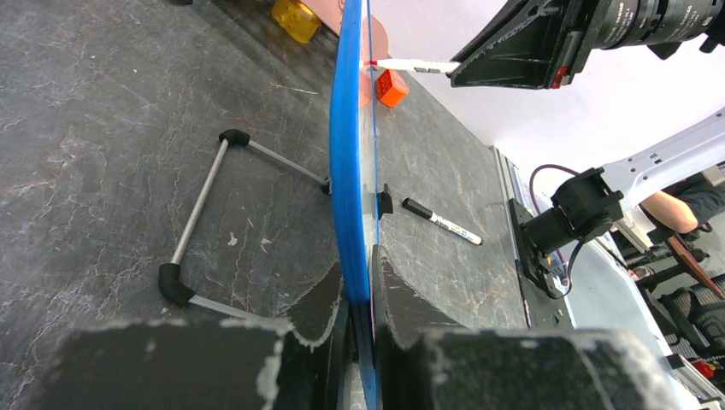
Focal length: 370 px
Is the slim marker at pixel x=411, y=205 right of the gripper or left of it? Reply in plain English.
The answer is right.
Would the hand remain short of the slim marker at pixel x=411, y=205 following a 100 mm forward move along its axis?
Yes
